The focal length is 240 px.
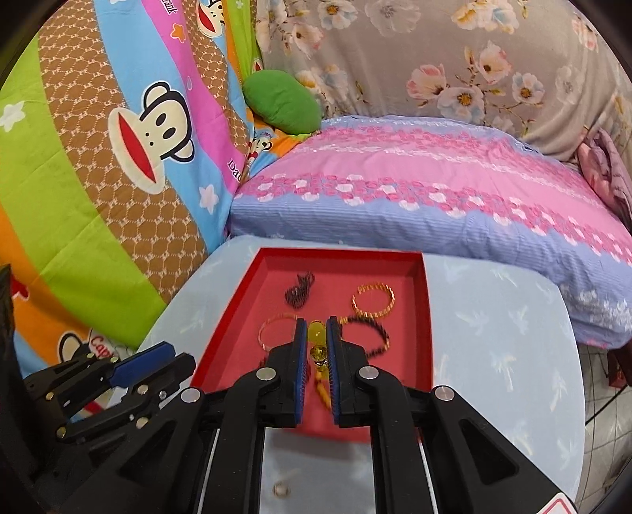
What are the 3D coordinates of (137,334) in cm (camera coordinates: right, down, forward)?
(-30.8, 11.7, 32.5)

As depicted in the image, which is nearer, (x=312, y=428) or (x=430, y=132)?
(x=312, y=428)

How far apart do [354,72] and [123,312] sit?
1.146 metres

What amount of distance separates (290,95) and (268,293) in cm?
77.0

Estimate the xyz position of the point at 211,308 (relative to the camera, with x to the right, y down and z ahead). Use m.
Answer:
(-0.166, 0.066, 0.358)

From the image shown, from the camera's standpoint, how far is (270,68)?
0.776m

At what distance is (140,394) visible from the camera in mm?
91

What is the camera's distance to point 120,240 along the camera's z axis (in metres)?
0.301

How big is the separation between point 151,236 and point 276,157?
465 millimetres

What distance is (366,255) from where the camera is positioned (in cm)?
33.6

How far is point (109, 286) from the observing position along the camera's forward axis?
0.279 meters

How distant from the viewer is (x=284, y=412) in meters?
0.065

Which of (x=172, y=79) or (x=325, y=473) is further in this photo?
(x=172, y=79)

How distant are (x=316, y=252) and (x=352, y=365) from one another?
0.273 metres

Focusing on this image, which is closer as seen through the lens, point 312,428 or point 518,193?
point 312,428

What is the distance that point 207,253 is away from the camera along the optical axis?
46.6cm

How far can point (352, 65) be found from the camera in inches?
30.77
